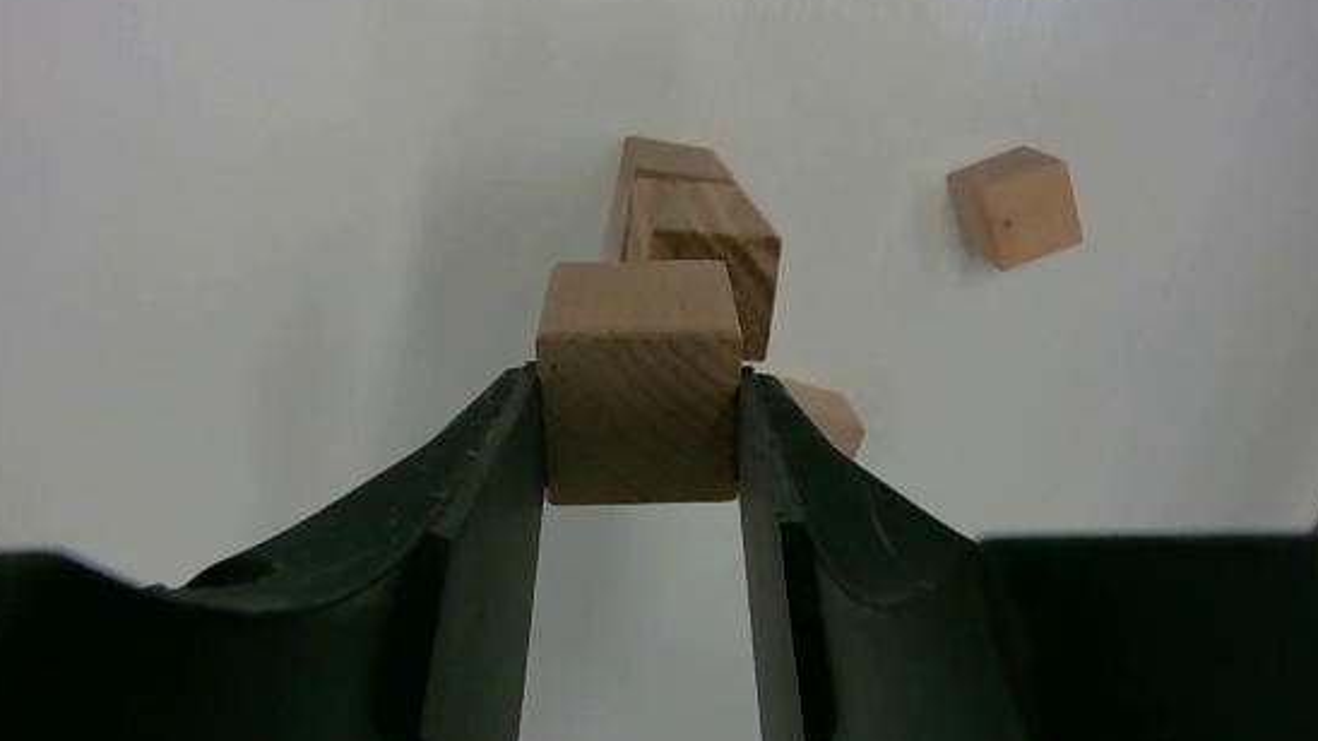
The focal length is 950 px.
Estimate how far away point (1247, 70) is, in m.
0.331
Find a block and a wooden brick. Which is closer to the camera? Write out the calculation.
Block: pixel (636, 338), depth ≈ 14.1 cm
Wooden brick: pixel (679, 222), depth ≈ 20.9 cm
Depths: 14.1 < 20.9
Answer: block
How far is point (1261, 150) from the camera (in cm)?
34.0
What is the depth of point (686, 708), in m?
0.385
